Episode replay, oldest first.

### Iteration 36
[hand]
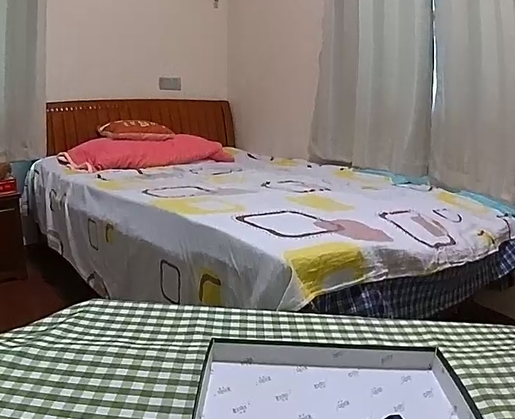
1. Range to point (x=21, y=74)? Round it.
2.2 m
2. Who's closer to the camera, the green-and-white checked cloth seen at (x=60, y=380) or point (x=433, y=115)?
The green-and-white checked cloth seen at (x=60, y=380)
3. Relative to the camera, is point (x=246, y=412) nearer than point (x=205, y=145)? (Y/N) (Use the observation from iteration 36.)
Y

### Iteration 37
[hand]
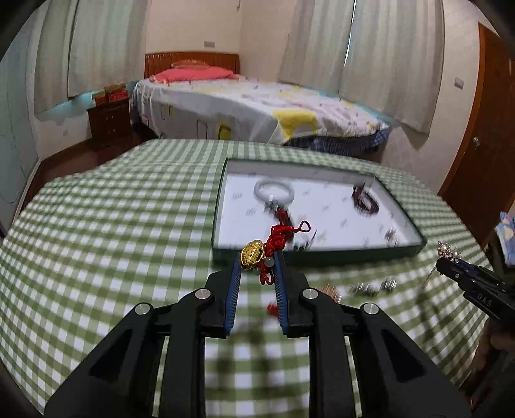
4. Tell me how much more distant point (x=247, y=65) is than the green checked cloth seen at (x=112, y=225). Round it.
2.0 m
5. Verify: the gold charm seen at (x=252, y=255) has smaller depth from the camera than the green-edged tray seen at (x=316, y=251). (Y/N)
Y
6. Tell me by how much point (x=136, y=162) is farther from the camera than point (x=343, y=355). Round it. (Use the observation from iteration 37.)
0.4 m
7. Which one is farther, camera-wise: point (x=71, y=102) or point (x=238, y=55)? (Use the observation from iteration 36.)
Point (x=238, y=55)
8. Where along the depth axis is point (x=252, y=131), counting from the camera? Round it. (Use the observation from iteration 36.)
3.1 m
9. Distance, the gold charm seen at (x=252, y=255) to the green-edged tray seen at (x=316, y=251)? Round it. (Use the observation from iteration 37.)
0.1 m
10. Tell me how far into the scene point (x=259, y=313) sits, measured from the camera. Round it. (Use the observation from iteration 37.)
0.2 m
